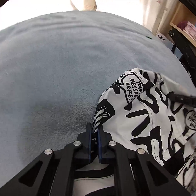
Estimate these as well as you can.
est. distance the grey-blue blanket at (47, 68) to point (106, 68) (cm) = 12
the black-and-white printed garment at (145, 108)–point (155, 91) distance (cm) = 6
nearer to lens (point (101, 134) / the black-and-white printed garment at (145, 108)) = point (101, 134)
the grey-blue blanket at (47, 68) depth from viewpoint (cm) = 16
point (105, 112) to point (131, 133) straight line (cm) = 5
point (106, 68) z-depth (cm) = 19
